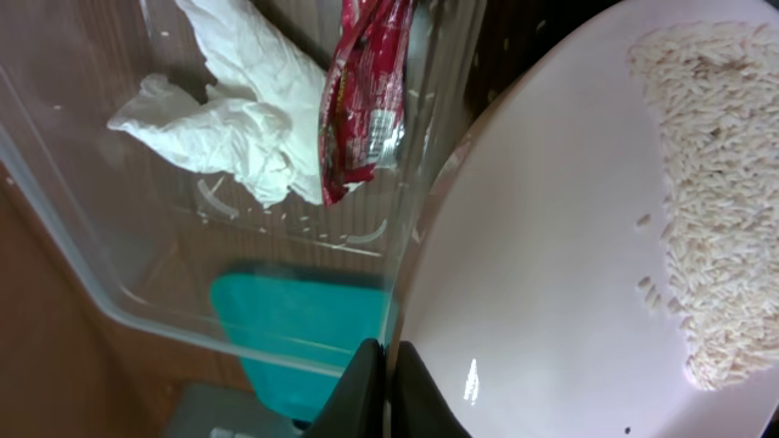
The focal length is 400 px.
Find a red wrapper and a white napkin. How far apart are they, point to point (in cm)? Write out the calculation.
Red wrapper: at (360, 110), depth: about 19.6 cm
White napkin: at (245, 135), depth: about 21.5 cm
Gap across the image: about 6.5 cm
Depth gap = 21.5 - 19.6 = 1.9 cm
Distance = sqrt(gap across the image^2 + depth gap^2) = sqrt(6.5^2 + 1.9^2) = 6.8 cm
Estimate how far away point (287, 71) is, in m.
0.201
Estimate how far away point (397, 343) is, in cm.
8.8
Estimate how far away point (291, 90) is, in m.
0.207
